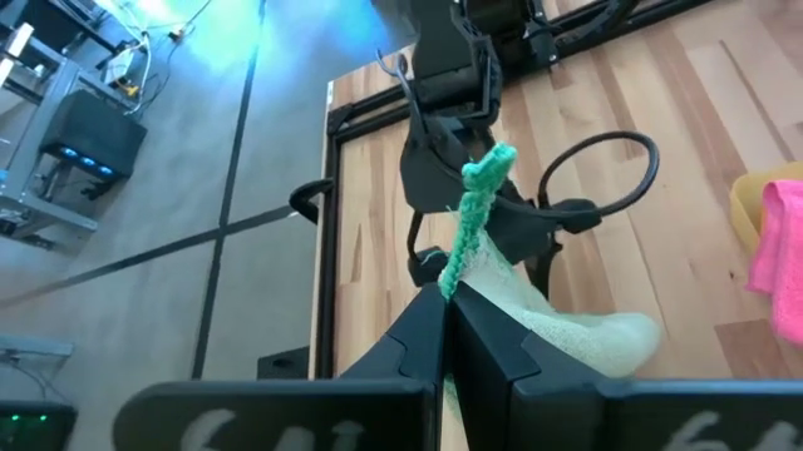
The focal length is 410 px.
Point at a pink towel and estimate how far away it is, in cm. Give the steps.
Position in the image: (776, 269)
Opposite edges: (774, 182), (774, 326)
Apparent span = 326 - 182 = 144 px
Real span ≈ 13.5 cm
Distance from the camera = focal length * real span / apparent span = 410 * 13.5 / 144 = 38.4 cm
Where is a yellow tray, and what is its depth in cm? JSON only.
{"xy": [748, 186], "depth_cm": 41.4}
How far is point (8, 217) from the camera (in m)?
2.850
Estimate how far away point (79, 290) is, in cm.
265.9
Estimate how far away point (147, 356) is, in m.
2.087
